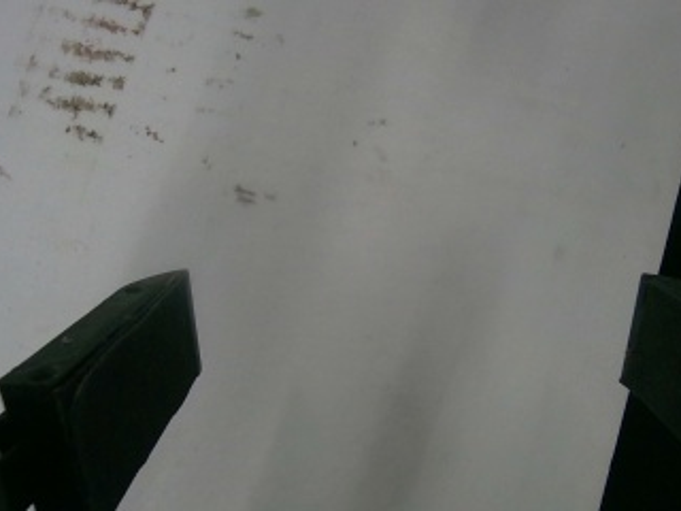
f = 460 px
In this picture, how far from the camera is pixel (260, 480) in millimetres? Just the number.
172
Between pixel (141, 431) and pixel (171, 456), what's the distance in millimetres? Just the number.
110
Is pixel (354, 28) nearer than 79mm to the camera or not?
No
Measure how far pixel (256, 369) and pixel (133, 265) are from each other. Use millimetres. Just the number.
62
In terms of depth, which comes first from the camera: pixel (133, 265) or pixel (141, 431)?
pixel (141, 431)
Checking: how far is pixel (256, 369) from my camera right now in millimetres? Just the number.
175
